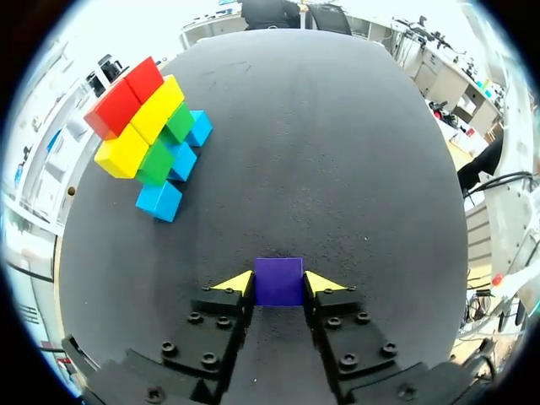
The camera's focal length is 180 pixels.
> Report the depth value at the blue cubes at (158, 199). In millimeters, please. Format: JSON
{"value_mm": 123}
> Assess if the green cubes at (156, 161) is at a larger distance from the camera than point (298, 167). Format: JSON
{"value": false}
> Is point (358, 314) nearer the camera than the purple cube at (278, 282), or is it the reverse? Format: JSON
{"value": "point (358, 314)"}
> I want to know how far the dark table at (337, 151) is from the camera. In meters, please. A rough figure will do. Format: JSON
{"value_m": 0.17}
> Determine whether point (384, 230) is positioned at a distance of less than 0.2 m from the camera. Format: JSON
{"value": true}
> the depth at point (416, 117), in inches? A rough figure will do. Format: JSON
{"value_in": 7}
